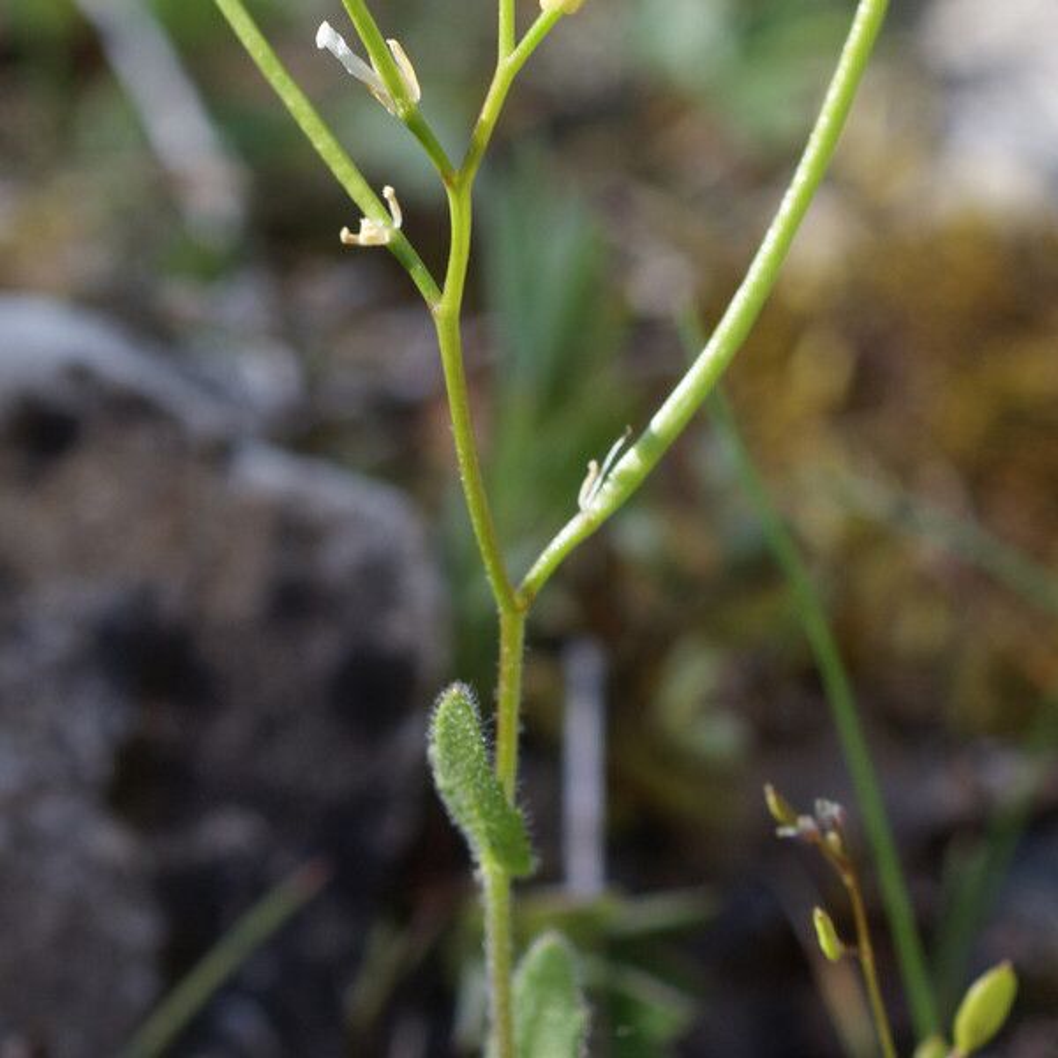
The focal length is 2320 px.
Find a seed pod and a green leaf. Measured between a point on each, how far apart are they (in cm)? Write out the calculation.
Seed pod: at (984, 1007), depth ≈ 15.2 cm
Green leaf: at (475, 787), depth ≈ 14.2 cm
Gap in the image plane ≈ 3.6 cm
Depth gap = 15.2 - 14.2 = 1.0 cm
Straight-line distance = √(gap in the image plane² + depth gap²) = √(3.6² + 1.0²) = 3.7 cm
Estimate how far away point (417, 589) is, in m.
0.214
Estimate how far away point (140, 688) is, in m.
0.198
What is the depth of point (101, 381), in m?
0.211
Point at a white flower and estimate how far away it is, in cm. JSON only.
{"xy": [369, 71], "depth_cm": 13.2}
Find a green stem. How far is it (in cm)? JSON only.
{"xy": [843, 725], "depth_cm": 17.5}
